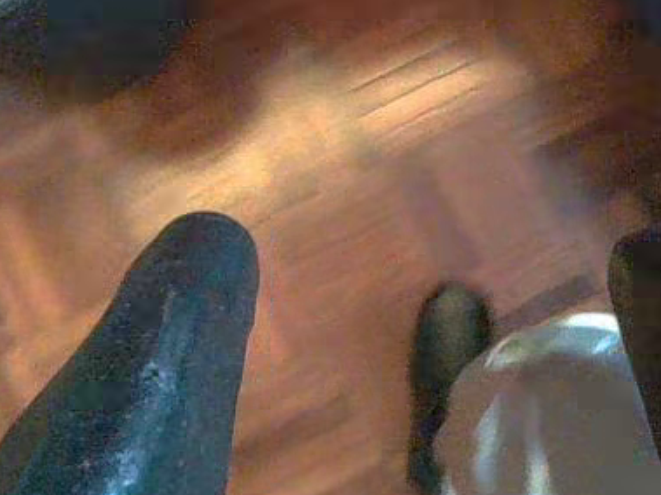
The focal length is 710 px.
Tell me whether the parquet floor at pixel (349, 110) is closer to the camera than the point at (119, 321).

no

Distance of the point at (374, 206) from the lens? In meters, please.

approx. 0.653 m

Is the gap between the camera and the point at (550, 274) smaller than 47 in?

yes

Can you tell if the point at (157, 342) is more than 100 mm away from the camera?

no

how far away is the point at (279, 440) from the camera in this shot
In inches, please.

approx. 26.0 in

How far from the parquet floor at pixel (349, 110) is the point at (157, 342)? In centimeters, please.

approx. 60.5 cm

